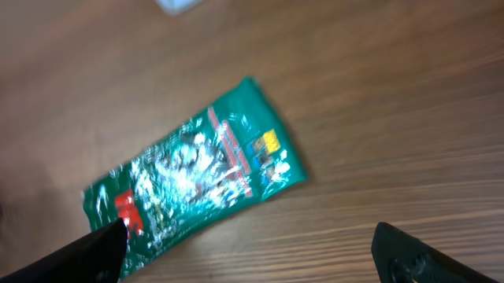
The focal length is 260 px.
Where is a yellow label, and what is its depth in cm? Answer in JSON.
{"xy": [270, 138], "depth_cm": 26.3}
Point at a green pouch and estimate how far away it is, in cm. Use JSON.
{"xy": [223, 163], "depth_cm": 28.1}
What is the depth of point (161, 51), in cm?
39.1
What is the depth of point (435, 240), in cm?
20.6
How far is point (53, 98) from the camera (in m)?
0.479
